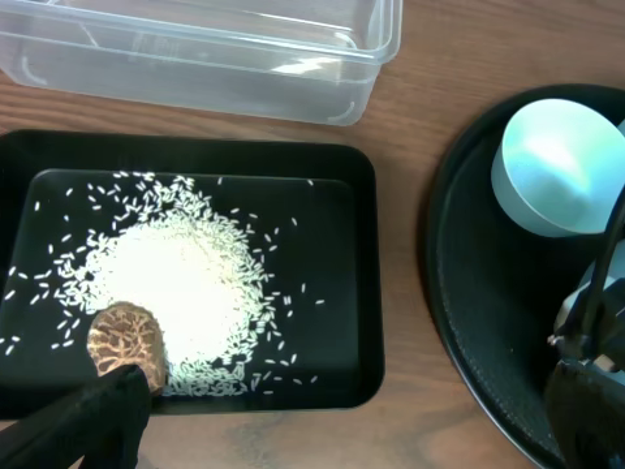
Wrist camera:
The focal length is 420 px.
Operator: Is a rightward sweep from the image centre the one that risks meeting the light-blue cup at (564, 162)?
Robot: yes
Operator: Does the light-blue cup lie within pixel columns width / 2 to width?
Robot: yes
